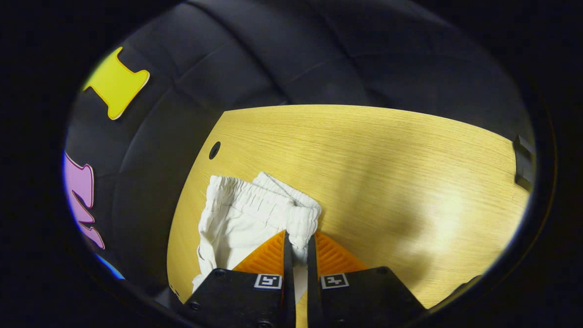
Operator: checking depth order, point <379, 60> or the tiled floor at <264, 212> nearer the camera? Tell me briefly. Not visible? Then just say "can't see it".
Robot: can't see it
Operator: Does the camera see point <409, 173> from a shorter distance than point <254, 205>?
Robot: Yes.
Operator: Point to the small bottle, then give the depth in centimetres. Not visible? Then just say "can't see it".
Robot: can't see it
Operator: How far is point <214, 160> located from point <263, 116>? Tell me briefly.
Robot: Estimated: 17.0 centimeters.
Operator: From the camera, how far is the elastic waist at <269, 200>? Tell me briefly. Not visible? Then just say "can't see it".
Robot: Depth: 17.2 centimeters.
